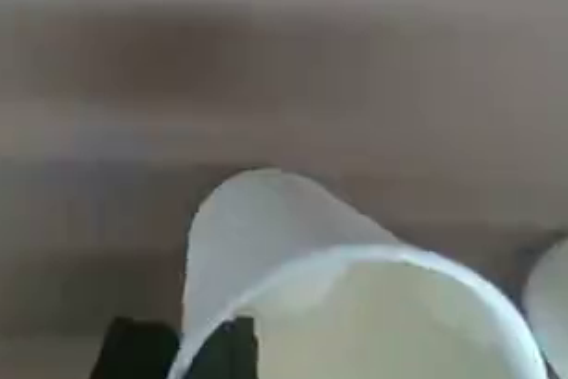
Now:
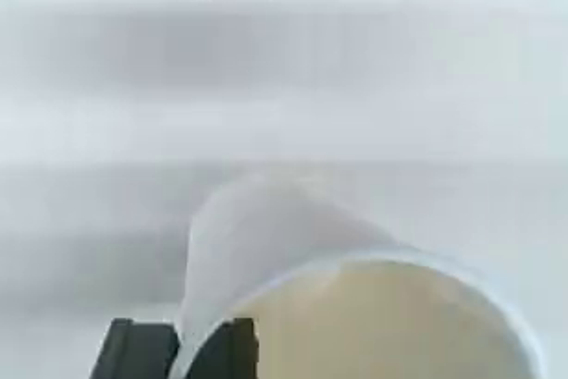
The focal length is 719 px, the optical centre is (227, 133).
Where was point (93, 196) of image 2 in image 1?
out of view
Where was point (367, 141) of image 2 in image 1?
out of view
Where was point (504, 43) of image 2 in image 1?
out of view
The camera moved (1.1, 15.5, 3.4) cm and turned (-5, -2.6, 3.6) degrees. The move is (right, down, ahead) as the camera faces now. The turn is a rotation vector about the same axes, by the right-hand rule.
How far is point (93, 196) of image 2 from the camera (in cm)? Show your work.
In image 1: out of view, so can't triangulate
Estimated depth ≈ 25.0 cm
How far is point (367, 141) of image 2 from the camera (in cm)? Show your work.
In image 1: out of view, so can't triangulate
Estimated depth ≈ 24.9 cm
